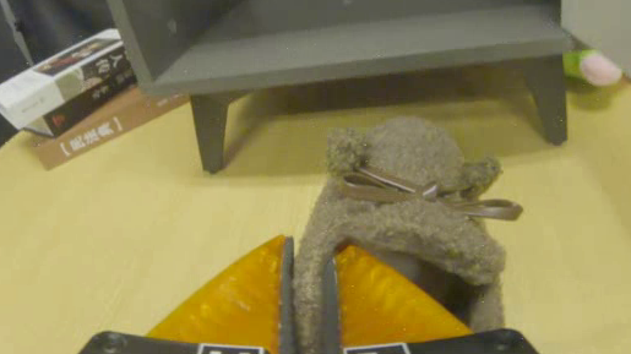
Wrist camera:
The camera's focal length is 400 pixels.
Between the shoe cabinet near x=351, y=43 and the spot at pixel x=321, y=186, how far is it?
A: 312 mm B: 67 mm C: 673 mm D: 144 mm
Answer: D: 144 mm
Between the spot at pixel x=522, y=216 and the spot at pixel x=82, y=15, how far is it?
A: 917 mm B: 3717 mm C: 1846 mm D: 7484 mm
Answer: A: 917 mm
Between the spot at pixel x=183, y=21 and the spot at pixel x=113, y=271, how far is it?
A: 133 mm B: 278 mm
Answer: B: 278 mm
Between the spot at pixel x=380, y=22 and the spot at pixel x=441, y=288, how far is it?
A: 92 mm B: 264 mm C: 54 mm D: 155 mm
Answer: B: 264 mm
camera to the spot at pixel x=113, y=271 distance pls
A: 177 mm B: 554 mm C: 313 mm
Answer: C: 313 mm
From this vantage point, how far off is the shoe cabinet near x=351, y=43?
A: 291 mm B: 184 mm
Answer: A: 291 mm
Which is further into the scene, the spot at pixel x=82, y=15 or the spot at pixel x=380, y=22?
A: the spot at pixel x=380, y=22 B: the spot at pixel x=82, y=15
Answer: B: the spot at pixel x=82, y=15
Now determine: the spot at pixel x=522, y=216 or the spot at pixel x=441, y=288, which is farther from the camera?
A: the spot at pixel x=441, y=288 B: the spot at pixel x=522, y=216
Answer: B: the spot at pixel x=522, y=216
